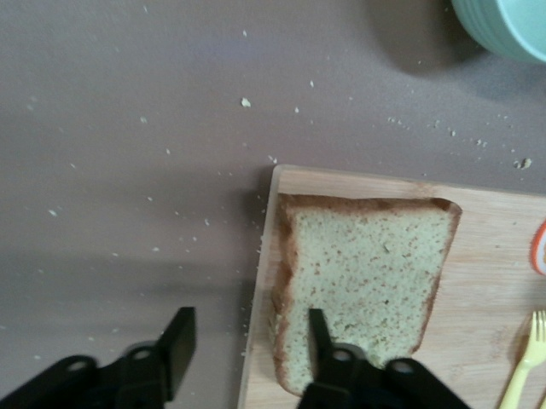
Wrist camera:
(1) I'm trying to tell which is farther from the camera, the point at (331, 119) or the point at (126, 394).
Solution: the point at (331, 119)
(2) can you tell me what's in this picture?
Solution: a slice of bread sits on a wooden cutting board on a crumb-covered grey surface, with black gripper fingers in front, a yellow fork at the right edge and part of a pale mint-green round item in the top corner.
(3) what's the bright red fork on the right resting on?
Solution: the fork is pale yellow, and it's on the wooden board
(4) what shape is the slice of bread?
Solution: roughly square
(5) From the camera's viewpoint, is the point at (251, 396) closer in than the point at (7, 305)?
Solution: nope
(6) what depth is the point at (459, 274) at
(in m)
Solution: 0.244m
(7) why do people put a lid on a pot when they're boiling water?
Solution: the lid traps heat so the water boils faster.
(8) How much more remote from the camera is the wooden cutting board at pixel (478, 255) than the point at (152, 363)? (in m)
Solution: 0.132m
